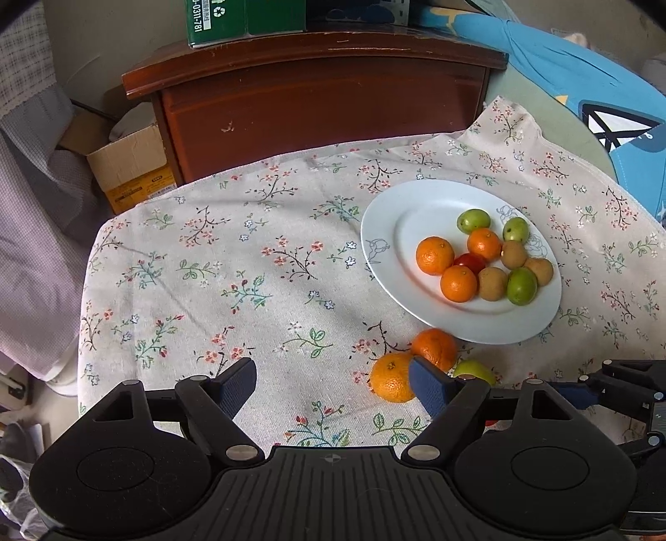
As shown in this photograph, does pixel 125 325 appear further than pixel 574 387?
Yes

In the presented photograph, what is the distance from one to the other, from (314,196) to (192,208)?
0.135 meters

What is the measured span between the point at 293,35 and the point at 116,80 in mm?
527

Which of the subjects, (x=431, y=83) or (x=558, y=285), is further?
(x=431, y=83)

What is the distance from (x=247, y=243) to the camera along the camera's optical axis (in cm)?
28.0

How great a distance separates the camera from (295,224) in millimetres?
289

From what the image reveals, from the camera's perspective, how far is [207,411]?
7.7cm

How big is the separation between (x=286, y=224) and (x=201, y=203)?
10.8cm

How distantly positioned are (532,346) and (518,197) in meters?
0.219

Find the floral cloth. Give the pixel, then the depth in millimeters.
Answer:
[208,271], 259 millimeters

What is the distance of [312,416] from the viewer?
186 mm

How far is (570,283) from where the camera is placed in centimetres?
25.0

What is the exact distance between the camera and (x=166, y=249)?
0.275 metres

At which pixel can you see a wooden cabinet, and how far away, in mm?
(325, 100), 309 mm

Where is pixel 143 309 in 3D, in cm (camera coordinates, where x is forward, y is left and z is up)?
(23.0, 16.2, -2.0)

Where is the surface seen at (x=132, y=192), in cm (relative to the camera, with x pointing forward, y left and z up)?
(40.6, 32.2, 15.2)

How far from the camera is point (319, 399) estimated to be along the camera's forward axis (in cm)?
19.5

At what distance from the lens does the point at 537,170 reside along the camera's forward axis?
34.7cm

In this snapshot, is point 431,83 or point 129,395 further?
point 431,83
